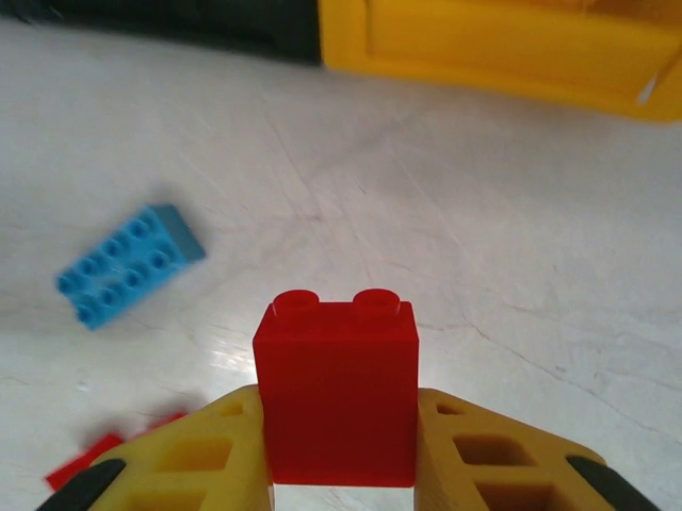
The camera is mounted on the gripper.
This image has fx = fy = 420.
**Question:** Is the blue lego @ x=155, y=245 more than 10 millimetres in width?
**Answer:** Yes.

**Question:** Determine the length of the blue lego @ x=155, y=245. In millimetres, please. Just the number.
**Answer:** 65

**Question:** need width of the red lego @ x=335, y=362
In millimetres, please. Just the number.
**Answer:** 31

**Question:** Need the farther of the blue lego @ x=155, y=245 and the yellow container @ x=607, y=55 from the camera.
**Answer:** blue lego

